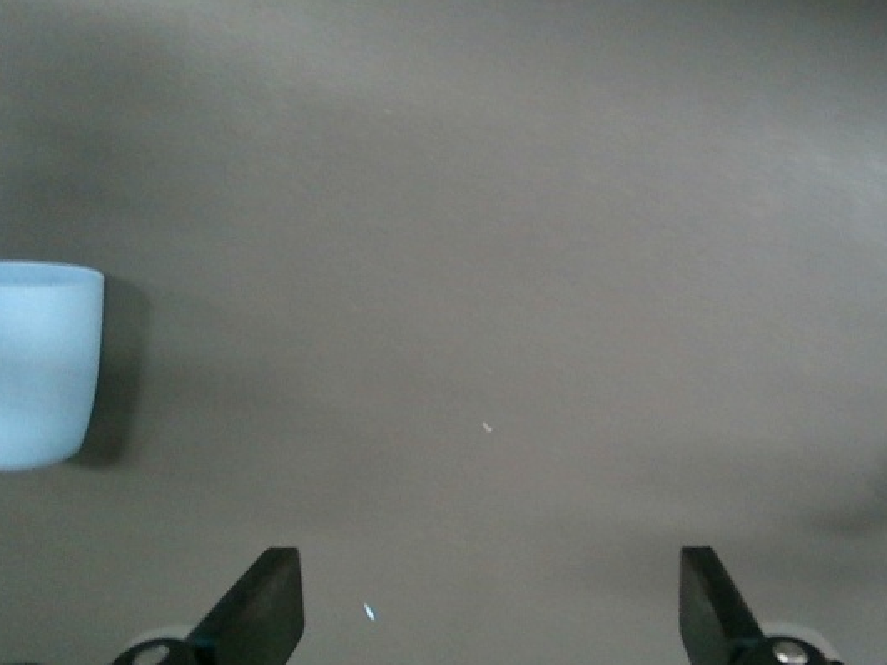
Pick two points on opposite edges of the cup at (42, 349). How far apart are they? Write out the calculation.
Real size ≈ 12.0 cm
Opposite edges: (42, 263), (42, 465)
Size in the image = 465 − 263 = 202 px
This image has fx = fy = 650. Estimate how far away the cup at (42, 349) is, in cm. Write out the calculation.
Distance = focal length × real size / size in the image = 650 × 12.0 / 202 = 38.6 cm
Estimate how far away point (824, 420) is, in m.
0.44
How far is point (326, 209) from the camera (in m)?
0.40
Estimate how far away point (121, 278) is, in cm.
39.4
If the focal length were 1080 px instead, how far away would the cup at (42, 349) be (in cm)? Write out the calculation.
Distance = focal length × real size / size in the image = 1080 × 12.0 / 202 = 64.2 cm
